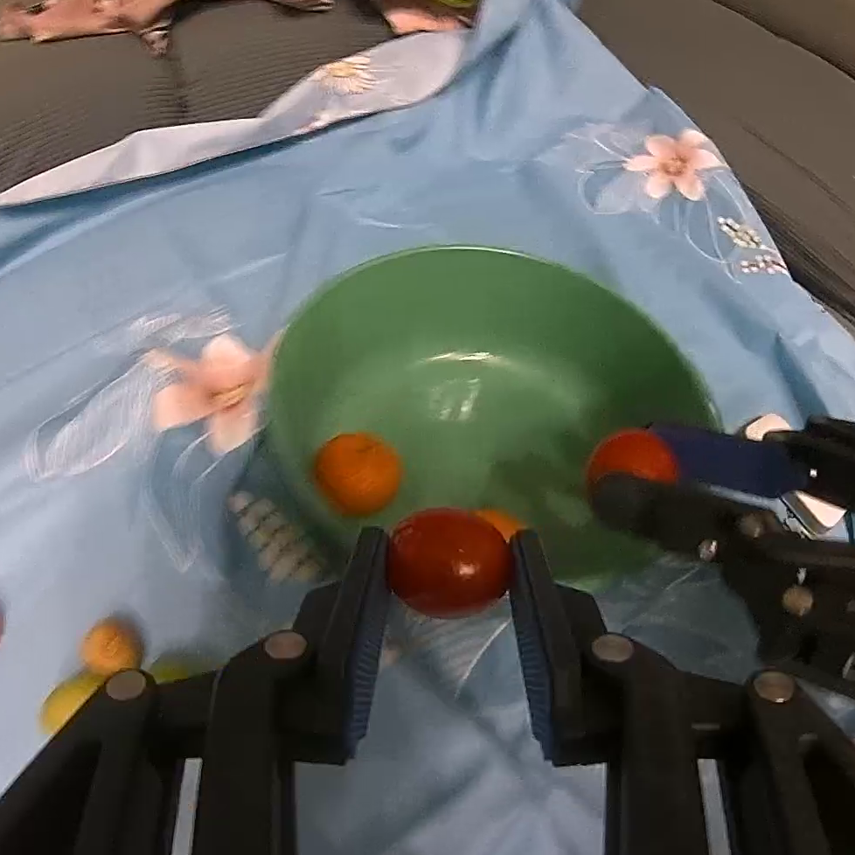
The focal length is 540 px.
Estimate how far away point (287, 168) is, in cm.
47.5
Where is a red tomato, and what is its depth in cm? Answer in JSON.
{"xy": [451, 563], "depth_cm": 10.6}
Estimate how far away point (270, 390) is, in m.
0.208
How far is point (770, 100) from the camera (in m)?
0.548
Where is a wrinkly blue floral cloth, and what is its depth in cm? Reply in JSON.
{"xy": [14, 397], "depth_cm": 25.7}
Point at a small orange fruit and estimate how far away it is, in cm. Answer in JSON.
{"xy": [354, 468], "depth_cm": 24.2}
